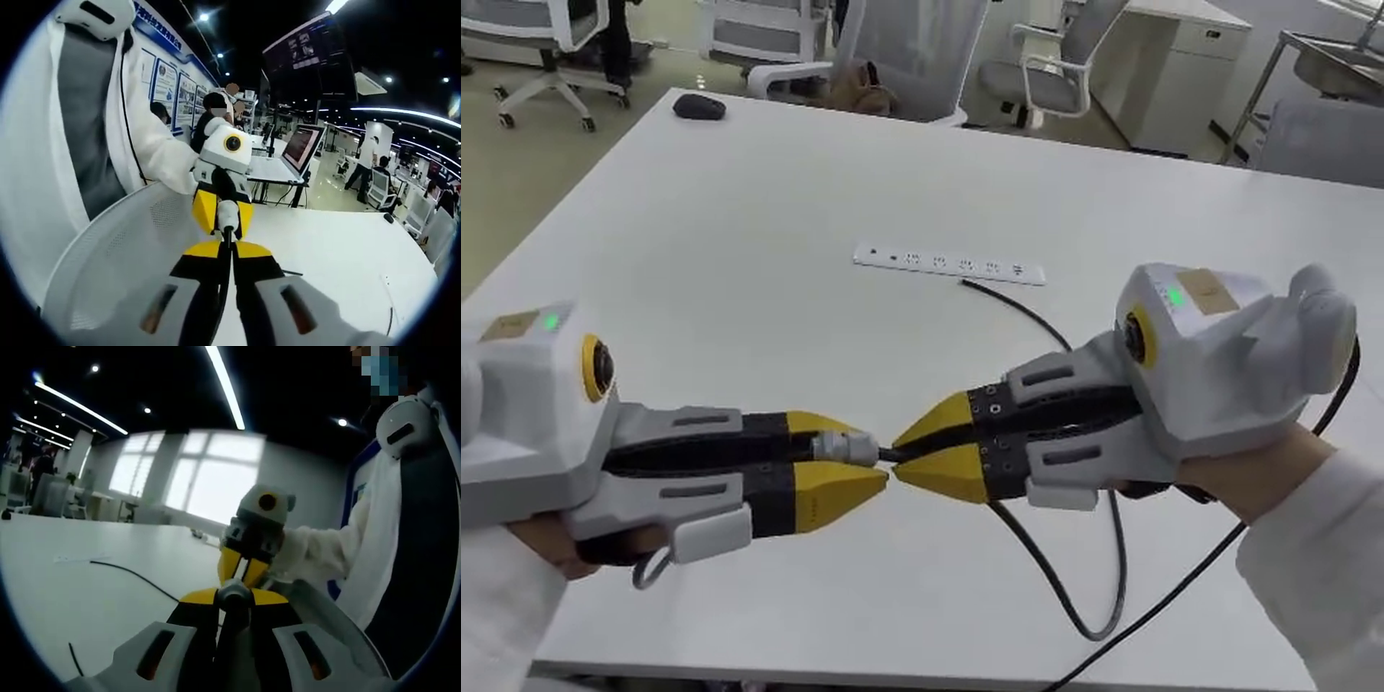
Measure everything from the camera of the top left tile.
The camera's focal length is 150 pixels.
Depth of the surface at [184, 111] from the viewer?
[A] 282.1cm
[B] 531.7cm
A
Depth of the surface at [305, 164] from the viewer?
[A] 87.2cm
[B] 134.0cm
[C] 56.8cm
C
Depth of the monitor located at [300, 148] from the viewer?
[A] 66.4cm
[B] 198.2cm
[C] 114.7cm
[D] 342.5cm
A
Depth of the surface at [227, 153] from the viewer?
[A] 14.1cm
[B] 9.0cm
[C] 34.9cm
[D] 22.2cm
D
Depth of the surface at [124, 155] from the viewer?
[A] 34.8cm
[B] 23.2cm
B
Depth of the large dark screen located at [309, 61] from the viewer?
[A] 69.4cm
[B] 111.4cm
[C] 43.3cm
C
